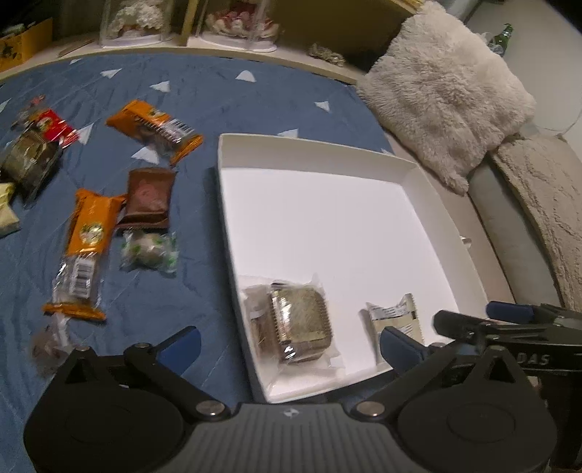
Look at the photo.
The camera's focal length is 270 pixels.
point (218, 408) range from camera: 0.061 meters.
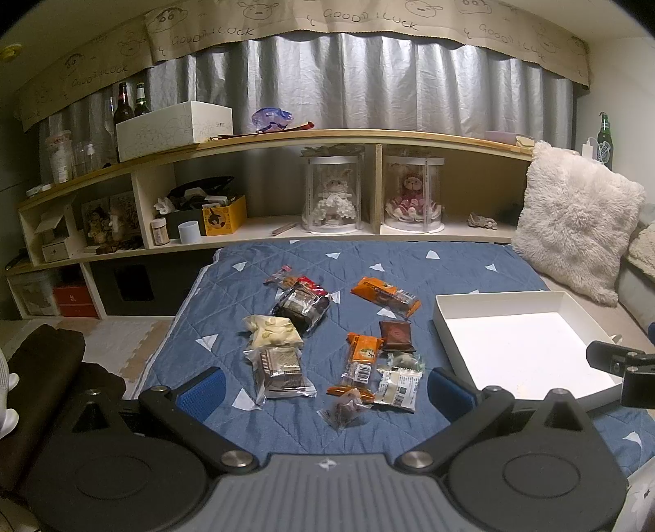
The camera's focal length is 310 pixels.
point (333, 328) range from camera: 0.529 meters.
